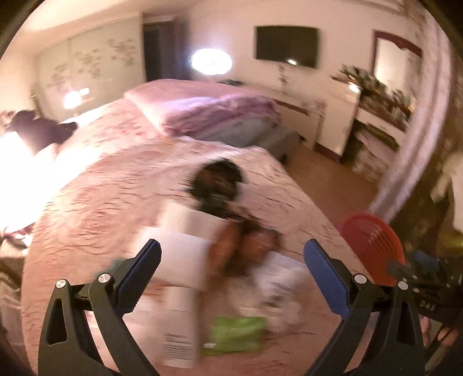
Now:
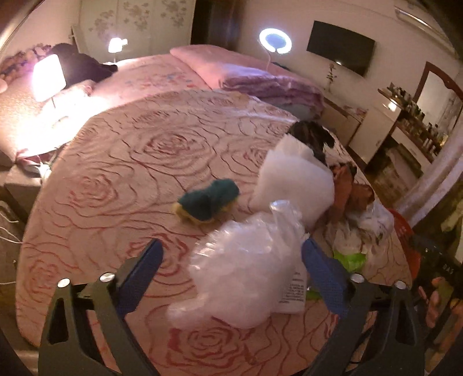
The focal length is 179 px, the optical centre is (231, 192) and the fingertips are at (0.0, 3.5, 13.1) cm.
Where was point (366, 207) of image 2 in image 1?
[263, 259]
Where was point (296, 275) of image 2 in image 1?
[176, 338]
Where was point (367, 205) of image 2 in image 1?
[264, 256]
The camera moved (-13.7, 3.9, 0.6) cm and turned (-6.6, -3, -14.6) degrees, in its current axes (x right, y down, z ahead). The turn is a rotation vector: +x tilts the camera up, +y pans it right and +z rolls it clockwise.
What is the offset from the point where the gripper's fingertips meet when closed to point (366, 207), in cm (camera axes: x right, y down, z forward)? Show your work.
In image 1: (263, 259)
Lens distortion: too large to triangulate
Depth by eye ≈ 16.9 cm
Right of the camera ≈ 16.2 cm
Down from the camera ≈ 1.7 cm
Offset = (right, down, depth) - fingertips = (16.2, 1.7, 16.9) - (0.0, 3.5, 13.1) = (16.2, -1.8, 3.8) cm
If I closed now, would that point be between the fingertips? no
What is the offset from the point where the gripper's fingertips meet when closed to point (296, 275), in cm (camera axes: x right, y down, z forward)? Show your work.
In image 1: (176, 338)
Lens distortion: too large to triangulate
Depth by eye ≈ 14.4 cm
Right of the camera ≈ 6.0 cm
Down from the camera ≈ 7.6 cm
Offset = (right, down, depth) - fingertips = (6.0, 7.6, 14.4) - (0.0, 3.5, 13.1) = (6.0, 4.1, 1.3) cm
If I closed now, would that point be between the fingertips? no
